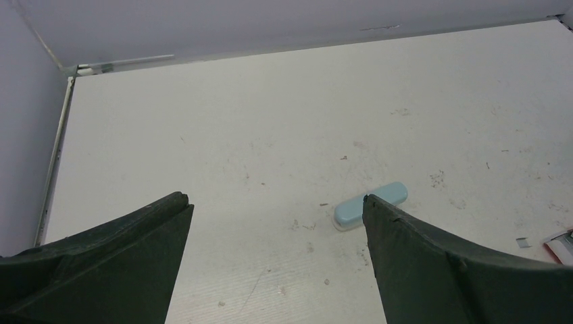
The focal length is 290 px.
[INFO] point 459,46 z-depth: 26 in
[INFO] further back: point 186,221 or point 373,107: point 373,107
[INFO] point 540,173 depth value: 19 in
[INFO] point 540,173 / point 186,221 distance: 23 in
[INFO] estimated depth of point 517,127: 21 in
[INFO] point 226,106 to point 517,127 dist: 21 in
[INFO] point 15,178 / point 459,46 distance: 34 in
[INFO] point 226,106 depth (from camera): 21 in
